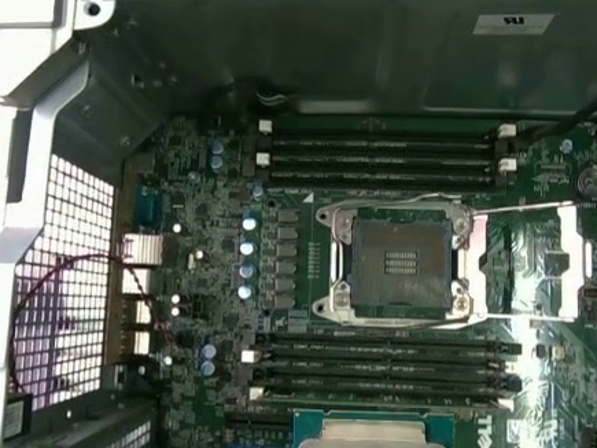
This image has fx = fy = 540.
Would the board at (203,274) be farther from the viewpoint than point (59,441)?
yep

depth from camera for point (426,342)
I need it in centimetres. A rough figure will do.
approx. 31 centimetres

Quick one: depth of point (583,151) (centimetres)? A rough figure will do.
approx. 32 centimetres

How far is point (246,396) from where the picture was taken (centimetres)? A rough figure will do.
approx. 32 centimetres

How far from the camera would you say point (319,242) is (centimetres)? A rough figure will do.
approx. 33 centimetres

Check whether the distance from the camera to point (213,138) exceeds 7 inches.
yep

